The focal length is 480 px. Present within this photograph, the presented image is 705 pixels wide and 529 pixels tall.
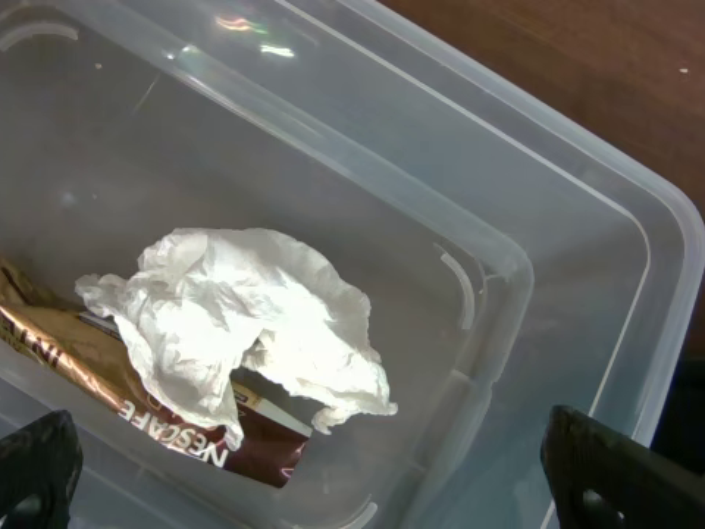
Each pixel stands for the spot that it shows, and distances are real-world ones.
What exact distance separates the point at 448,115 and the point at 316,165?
87mm

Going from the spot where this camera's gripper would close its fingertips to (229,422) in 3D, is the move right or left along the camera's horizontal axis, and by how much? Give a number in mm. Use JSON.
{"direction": "left", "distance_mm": 38}

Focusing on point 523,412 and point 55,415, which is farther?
point 523,412

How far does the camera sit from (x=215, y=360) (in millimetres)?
179

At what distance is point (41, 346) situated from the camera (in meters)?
0.18

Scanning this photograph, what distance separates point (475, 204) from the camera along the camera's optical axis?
9.20 inches

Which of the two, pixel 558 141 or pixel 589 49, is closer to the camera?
pixel 558 141

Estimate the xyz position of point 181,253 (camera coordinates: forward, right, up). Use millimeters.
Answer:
(175, -65, 4)

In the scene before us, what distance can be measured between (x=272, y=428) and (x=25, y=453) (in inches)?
4.64

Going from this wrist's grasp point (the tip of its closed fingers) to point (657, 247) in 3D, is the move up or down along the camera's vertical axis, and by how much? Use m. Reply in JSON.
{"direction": "up", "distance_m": 0.040}

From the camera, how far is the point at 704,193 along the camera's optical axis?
0.953 ft

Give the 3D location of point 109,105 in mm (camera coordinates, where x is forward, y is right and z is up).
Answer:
(231, -123, 81)

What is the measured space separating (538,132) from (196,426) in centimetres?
16.3

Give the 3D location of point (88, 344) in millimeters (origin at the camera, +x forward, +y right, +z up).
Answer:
(181, -105, -32)

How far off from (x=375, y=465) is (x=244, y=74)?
0.652ft

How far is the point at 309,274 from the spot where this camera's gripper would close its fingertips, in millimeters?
95

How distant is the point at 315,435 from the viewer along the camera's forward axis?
0.22 m

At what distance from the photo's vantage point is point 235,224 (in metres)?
0.23

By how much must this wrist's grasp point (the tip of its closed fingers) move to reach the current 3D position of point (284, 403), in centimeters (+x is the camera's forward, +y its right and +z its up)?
(10.6, -2.1, -2.5)

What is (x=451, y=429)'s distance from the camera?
9.02 inches

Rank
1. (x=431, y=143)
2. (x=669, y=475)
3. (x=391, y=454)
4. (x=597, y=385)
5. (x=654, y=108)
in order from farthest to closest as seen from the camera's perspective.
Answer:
(x=654, y=108) → (x=391, y=454) → (x=431, y=143) → (x=597, y=385) → (x=669, y=475)

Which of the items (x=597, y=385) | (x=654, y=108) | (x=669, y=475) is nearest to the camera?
(x=669, y=475)

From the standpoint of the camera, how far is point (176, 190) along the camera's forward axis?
229 millimetres

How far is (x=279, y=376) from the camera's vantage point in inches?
7.47

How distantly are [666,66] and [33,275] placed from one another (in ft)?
1.23

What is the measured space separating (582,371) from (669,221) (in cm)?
5.6

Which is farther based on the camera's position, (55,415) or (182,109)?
(182,109)
